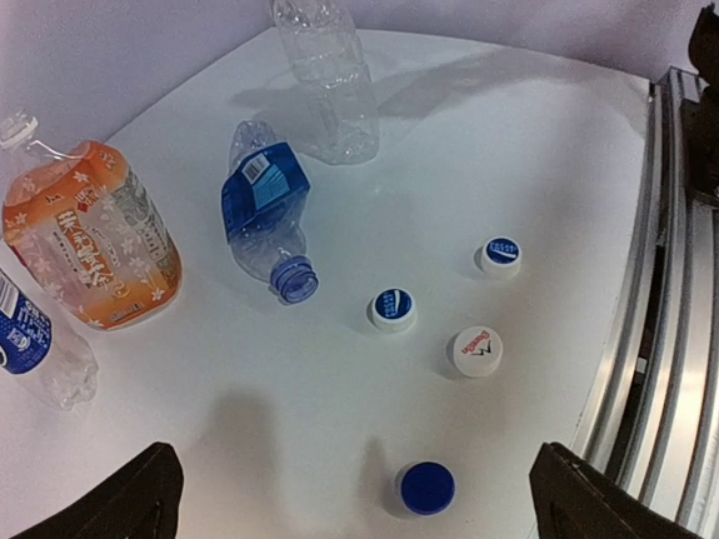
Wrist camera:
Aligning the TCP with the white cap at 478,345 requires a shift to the right.
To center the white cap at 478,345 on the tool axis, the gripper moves 7.7 cm to the right and 7.2 cm down.
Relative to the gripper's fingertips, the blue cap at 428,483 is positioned 4.0 cm to the right, 11.7 cm down and 7.6 cm forward.
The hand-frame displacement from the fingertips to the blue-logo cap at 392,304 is 2.4 cm to the right, 6.3 cm down and 18.2 cm forward.
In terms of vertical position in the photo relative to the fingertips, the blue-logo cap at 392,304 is further up.
